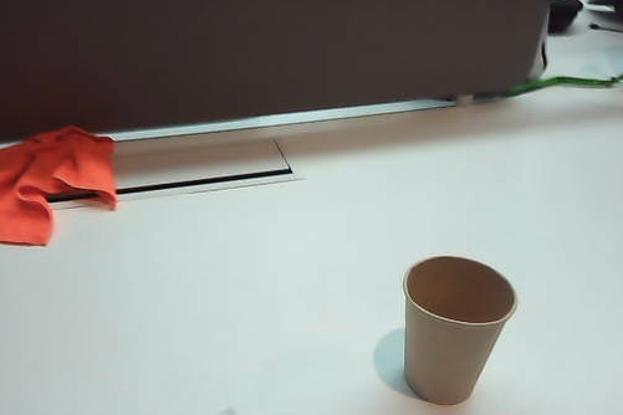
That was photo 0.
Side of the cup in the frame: right.
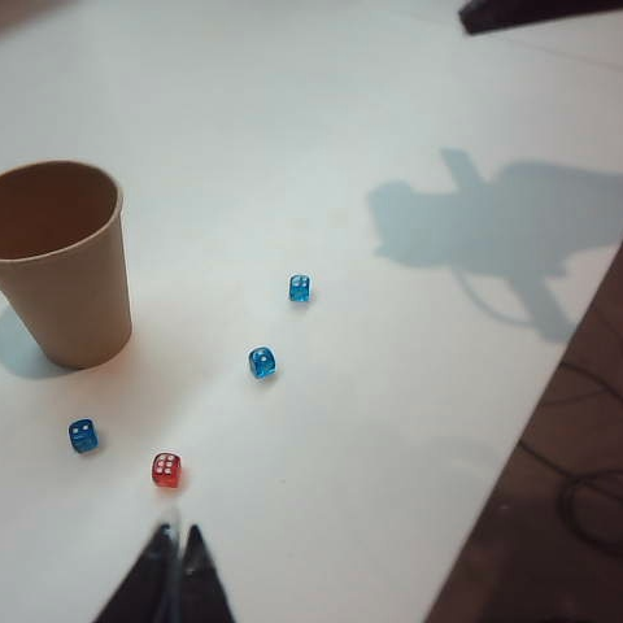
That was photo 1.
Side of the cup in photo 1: left.
